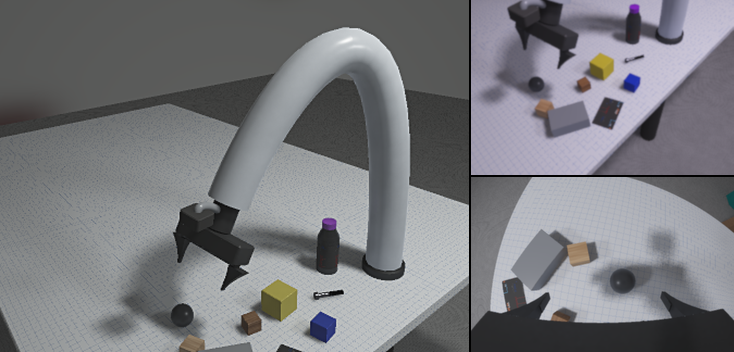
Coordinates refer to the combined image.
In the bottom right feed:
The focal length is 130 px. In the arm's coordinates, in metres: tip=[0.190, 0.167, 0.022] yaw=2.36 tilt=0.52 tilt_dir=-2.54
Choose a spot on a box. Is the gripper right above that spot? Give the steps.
Box: at (539, 261)
Where the gripper would land: (598, 290)
Offset right in the picture ≈ -0.097 m
Offset up in the picture ≈ 0.046 m
Picture right, in the arm's axes = (cos(yaw), sin(yaw)) = (cos(2.36), sin(2.36)) = (-0.710, 0.704)
Picture up, in the arm's axes = (-sin(yaw), cos(yaw)) = (-0.704, -0.710)
Move = offset right · picture right + offset up · picture up = -0.097 · (-0.710, 0.704) + 0.046 · (-0.704, -0.710) = (0.036, -0.101) m
Target = tip + move = (0.190, 0.167) + (0.036, -0.101) = (0.226, 0.066) m
Length of the move = √(0.036² + (-0.101)²) = 0.107 m
Lined up (within 0.02 m)? 0.107 ≥ 0.02, so no
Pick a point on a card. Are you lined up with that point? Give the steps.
Card: at (513, 293)
Where the gripper would land: (598, 290)
Offset right in the picture ≈ -0.168 m
Offset up in the picture ≈ -0.011 m
Picture right, in the arm's axes = (cos(yaw), sin(yaw)) = (cos(2.36), sin(2.36)) = (-0.710, 0.704)
Picture up, in the arm's axes = (-sin(yaw), cos(yaw)) = (-0.704, -0.710)
Move = offset right · picture right + offset up · picture up = -0.168 · (-0.710, 0.704) + (-0.011) · (-0.704, -0.710) = (0.127, -0.110) m
Target = tip + move = (0.190, 0.167) + (0.127, -0.110) = (0.317, 0.057) m
Length of the move = √(0.127² + (-0.110)²) = 0.168 m
Lined up (within 0.02 m)? 0.168 ≥ 0.02, so no
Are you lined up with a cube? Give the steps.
Cube: at (578, 254)
Where the gripper would land: (598, 290)
Offset right in the picture ≈ -0.032 m
Offset up in the picture ≈ 0.057 m
Picture right, in the arm's axes = (cos(yaw), sin(yaw)) = (cos(2.36), sin(2.36)) = (-0.710, 0.704)
Picture up, in the arm's axes = (-sin(yaw), cos(yaw)) = (-0.704, -0.710)
Move = offset right · picture right + offset up · picture up = -0.032 · (-0.710, 0.704) + 0.057 · (-0.704, -0.710) = (-0.017, -0.063) m
Target = tip + move = (0.190, 0.167) + (-0.017, -0.063) = (0.173, 0.104) m
Length of the move = √((-0.017)² + (-0.063)²) = 0.065 m
Lined up (within 0.02 m)? 0.065 ≥ 0.02, so no
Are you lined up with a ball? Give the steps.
Ball: at (622, 281)
Where the gripper would land: (598, 290)
Offset right in the picture ≈ 0.035 m
Offset up in the picture ≈ 0.015 m
Picture right, in the arm's axes = (cos(yaw), sin(yaw)) = (cos(2.36), sin(2.36)) = (-0.710, 0.704)
Picture up, in the arm's axes = (-sin(yaw), cos(yaw)) = (-0.704, -0.710)
Move = offset right · picture right + offset up · picture up = 0.035 · (-0.710, 0.704) + 0.015 · (-0.704, -0.710) = (-0.035, 0.014) m
Target = tip + move = (0.190, 0.167) + (-0.035, 0.014) = (0.155, 0.181) m
Length of the move = √((-0.035)² + 0.014²) = 0.038 m
Lined up (within 0.02 m)? 0.038 ≥ 0.02, so no
